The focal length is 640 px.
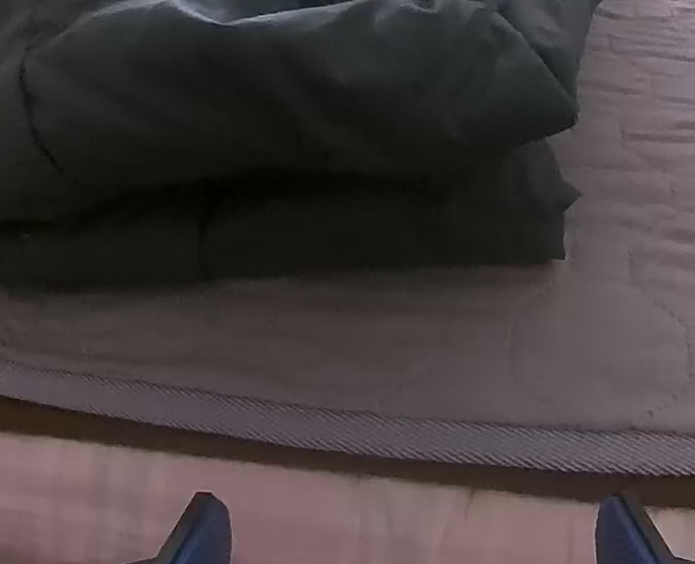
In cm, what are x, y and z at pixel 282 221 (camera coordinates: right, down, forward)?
(-2.0, -1.8, 19.4)

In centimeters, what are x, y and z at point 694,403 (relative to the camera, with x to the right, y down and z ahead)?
(9.4, 3.2, 15.5)

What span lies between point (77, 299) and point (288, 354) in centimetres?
8.3

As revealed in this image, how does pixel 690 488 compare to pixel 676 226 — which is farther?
pixel 676 226

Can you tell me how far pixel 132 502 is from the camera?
0.18 m

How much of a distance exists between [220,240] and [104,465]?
0.262 feet

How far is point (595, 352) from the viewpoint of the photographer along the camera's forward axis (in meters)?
0.17

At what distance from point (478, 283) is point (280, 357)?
0.06 meters

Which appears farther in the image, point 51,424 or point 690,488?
point 51,424

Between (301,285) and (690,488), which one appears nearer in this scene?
(690,488)

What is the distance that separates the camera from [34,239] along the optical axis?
203 mm

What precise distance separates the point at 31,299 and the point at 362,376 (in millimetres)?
128

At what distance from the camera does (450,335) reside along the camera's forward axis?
180 millimetres

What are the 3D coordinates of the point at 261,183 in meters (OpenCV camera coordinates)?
(-0.027, -0.031, 0.197)

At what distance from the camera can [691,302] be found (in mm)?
173

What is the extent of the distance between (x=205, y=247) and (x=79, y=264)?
0.05 meters

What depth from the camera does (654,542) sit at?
8.4cm

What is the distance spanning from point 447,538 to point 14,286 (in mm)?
176

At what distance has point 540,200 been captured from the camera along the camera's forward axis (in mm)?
181

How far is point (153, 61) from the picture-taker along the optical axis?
0.14 m

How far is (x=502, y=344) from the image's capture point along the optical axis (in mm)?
176
